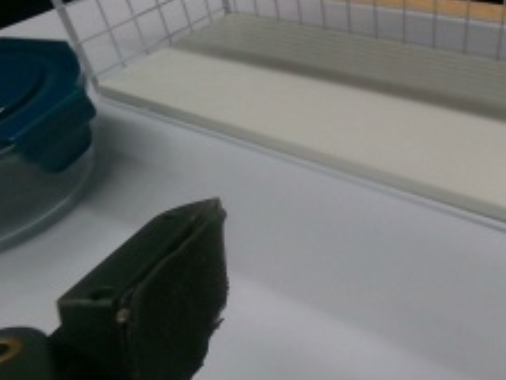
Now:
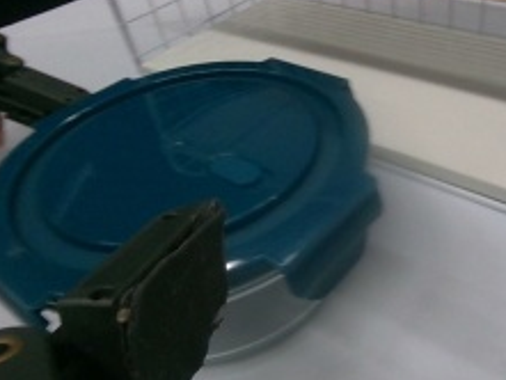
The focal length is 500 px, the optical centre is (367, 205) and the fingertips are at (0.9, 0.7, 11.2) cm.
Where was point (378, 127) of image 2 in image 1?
[338, 139]
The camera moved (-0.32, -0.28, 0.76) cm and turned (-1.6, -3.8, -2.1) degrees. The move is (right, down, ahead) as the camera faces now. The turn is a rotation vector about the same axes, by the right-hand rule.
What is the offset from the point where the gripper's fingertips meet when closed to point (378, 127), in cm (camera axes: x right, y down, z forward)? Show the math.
Same point in image 1: (338, 139)
Lens distortion: small
Without the rotation = (338, 139) rotated by (1.6, 3.8, 2.1) degrees = (374, 124)
Shift in x = 374 - 378 = -4 px, too small to triangulate
Depth by eye ≈ 29.4 cm
Right of the camera = (x - centre x) * depth / focal length = (378 - 367) * 29.4 / 500 = 0.6 cm
Down from the camera = (y - centre y) * depth / focal length = (127 - 205) * 29.4 / 500 = -4.6 cm
Offset = (right, down, depth) - fingertips = (0.6, -4.6, 29.4) - (0.9, 0.7, 11.2) = (-0.3, -5.3, 18.2) cm
Between the fingers? no
